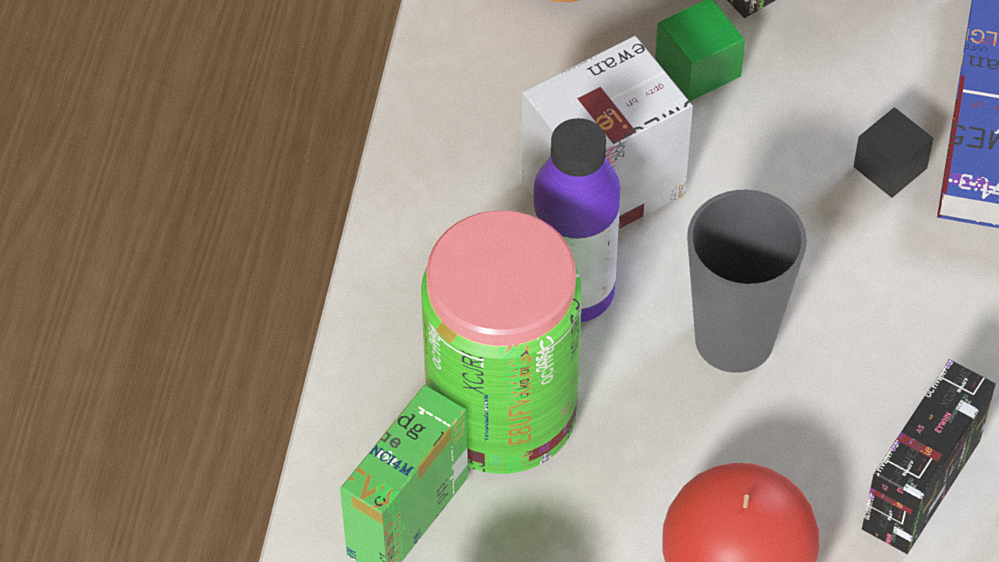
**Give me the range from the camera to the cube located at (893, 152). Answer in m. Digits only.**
1.7

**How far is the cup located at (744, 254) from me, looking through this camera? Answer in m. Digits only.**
1.6

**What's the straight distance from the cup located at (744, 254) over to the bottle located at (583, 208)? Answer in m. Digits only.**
0.1

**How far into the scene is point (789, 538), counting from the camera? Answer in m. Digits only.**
1.5

